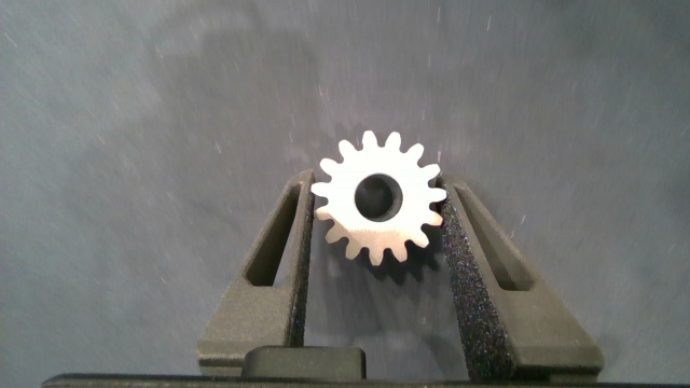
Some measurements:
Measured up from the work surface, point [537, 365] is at 2.9 inches.
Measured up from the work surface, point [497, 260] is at 1.9 inches.
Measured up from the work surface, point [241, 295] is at 2.5 inches.
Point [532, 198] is 0.0 inches above the work surface.
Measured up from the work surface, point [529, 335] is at 2.8 inches.
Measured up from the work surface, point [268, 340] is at 2.8 inches.
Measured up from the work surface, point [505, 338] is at 2.8 inches.
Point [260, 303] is 2.6 inches above the work surface.
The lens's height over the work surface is 5.4 inches.
